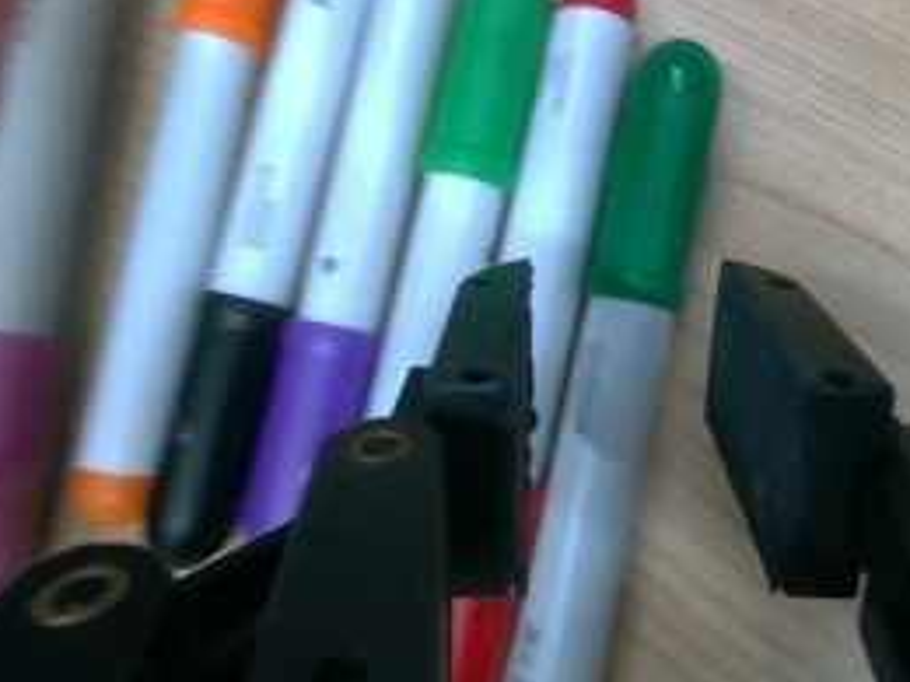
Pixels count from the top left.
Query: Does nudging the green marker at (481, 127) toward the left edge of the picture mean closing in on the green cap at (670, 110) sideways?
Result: No.
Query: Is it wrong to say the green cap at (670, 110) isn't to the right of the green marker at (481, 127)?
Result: Yes.
